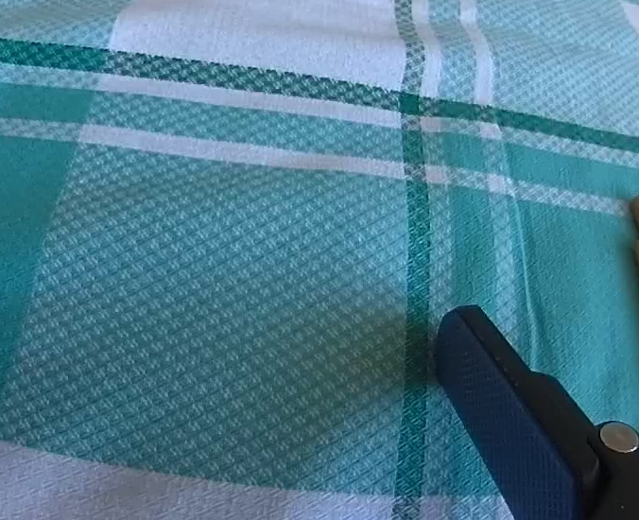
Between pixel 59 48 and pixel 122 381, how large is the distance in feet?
0.293

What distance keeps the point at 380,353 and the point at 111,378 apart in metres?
0.053

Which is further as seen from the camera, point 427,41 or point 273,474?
point 427,41

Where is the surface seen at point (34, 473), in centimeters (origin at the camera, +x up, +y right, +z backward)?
(-4.2, -4.9, -9.4)

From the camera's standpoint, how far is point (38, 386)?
10.1 centimetres

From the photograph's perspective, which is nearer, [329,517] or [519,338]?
[329,517]

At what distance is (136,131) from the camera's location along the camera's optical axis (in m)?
0.129

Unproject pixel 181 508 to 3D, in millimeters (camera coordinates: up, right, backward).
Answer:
(-46, -23, -98)

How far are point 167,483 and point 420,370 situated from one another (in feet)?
0.177

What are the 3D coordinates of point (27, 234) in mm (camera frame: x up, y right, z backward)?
(4, -61, -113)

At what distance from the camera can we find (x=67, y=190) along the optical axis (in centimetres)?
11.9

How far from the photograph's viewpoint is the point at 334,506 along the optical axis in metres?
0.104

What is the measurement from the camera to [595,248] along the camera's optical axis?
0.460ft

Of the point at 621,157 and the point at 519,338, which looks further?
the point at 621,157

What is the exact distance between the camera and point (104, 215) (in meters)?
0.118

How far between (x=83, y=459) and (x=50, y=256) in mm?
43

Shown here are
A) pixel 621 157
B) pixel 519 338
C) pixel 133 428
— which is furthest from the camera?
pixel 621 157

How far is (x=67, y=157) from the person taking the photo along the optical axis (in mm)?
123

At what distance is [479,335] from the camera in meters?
0.105

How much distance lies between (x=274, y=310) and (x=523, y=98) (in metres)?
0.096

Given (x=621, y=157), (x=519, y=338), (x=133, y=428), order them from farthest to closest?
(x=621, y=157) > (x=519, y=338) > (x=133, y=428)

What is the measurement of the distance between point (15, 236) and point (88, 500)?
0.058 metres

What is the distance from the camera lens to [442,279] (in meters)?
0.128
